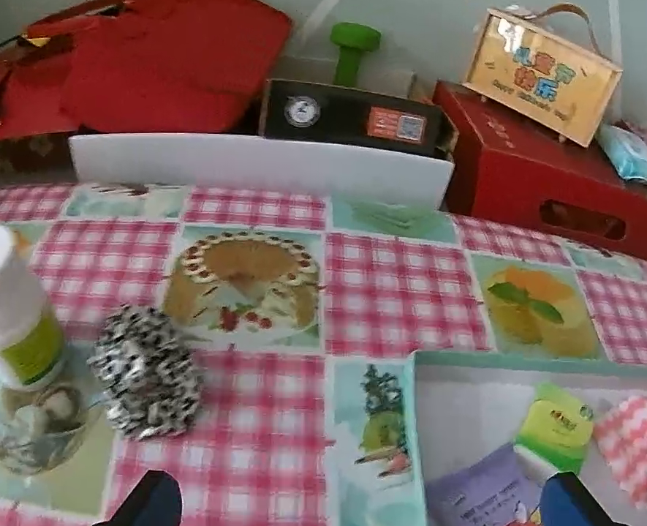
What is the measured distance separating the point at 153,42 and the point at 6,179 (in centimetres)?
34.6

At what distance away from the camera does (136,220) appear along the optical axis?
363mm

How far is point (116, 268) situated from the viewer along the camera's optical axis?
0.323m

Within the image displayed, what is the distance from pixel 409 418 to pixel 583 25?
2.316ft

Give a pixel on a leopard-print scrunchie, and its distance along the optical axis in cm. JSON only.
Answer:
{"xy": [148, 382], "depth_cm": 22.9}

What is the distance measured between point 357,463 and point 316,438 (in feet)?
0.091

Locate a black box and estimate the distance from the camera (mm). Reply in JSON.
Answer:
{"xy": [353, 119], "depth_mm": 427}

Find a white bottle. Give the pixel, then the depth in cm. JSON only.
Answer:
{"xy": [2, 309], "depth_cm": 19.5}

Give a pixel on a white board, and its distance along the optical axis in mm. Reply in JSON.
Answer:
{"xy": [258, 170], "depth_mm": 442}

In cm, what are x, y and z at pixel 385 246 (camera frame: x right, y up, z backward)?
(5.2, 1.5, -37.4)

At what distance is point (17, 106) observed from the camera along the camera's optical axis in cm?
43.7

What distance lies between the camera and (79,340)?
276 millimetres

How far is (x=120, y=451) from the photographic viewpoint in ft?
0.727

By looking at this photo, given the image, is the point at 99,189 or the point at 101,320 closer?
the point at 101,320

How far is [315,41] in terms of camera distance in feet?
2.111

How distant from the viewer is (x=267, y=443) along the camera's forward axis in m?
0.238

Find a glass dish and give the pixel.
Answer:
(35, 434)

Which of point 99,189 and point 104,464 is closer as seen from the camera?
point 104,464

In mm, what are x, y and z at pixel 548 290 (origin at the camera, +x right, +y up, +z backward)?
(201, -19, -366)

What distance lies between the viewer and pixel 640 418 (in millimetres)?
258

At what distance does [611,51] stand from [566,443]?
2.281 feet

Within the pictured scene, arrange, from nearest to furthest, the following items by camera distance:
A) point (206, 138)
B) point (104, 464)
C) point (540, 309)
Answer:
point (104, 464) → point (540, 309) → point (206, 138)
